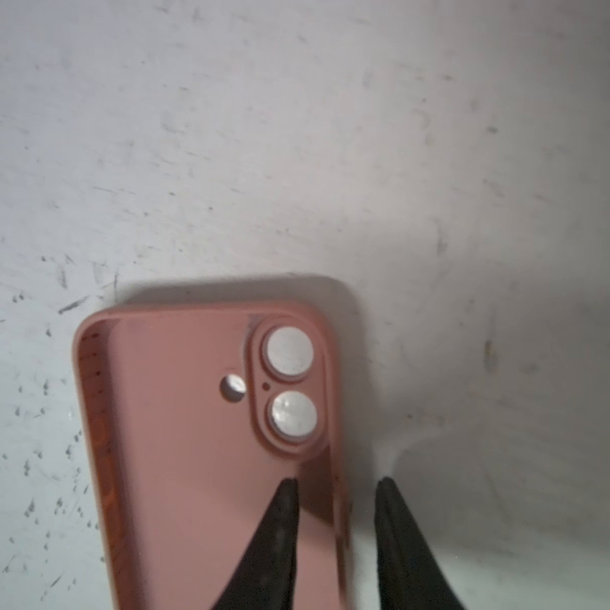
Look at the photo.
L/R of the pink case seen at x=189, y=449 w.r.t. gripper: Left.
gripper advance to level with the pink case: 12 millimeters.
